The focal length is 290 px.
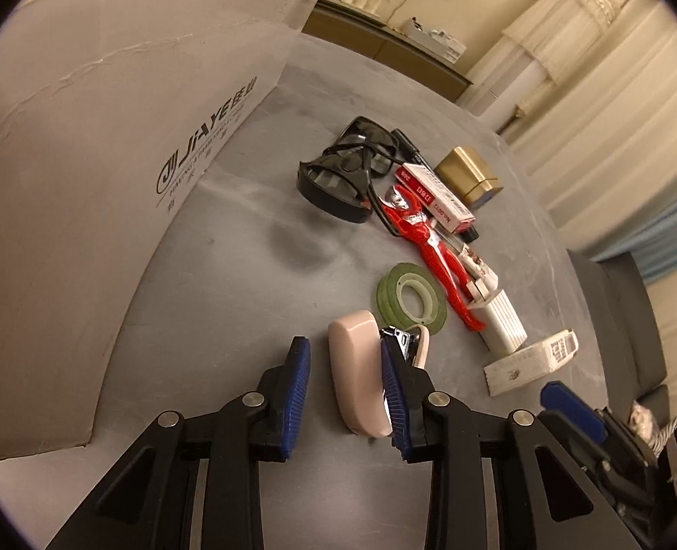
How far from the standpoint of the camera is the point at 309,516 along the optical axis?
0.306ft

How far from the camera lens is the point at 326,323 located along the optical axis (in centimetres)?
14.4

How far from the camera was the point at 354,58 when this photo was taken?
0.377m

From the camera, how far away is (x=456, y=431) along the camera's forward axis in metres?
0.063

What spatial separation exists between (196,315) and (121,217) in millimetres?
58

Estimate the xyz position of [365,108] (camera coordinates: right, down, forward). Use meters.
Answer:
(0.030, -0.188, 0.282)

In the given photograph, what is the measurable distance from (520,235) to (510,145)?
170.5 centimetres

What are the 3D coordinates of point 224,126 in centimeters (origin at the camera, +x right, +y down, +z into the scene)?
(-6.6, -8.5, 13.9)

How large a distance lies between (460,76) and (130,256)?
69.46 inches

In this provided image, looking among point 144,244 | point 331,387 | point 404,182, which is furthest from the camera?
point 404,182

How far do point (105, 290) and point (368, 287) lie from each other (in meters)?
0.135

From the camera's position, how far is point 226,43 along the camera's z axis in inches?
2.87

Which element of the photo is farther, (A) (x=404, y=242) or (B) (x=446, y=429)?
(A) (x=404, y=242)

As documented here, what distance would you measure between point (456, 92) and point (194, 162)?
1.736 metres

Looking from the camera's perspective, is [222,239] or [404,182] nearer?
[222,239]

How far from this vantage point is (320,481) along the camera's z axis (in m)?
0.105

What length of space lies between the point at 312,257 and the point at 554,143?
73.72 inches

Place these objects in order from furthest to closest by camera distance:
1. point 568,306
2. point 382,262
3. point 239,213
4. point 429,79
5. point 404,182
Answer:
point 429,79 > point 568,306 > point 404,182 > point 382,262 > point 239,213

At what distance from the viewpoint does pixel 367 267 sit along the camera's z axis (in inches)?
6.83

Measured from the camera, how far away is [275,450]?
2.55 inches

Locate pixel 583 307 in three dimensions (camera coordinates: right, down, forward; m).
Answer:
(0.426, 0.059, 0.359)

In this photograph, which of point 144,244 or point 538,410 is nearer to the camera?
point 144,244

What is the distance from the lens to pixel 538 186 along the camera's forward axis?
1374 millimetres
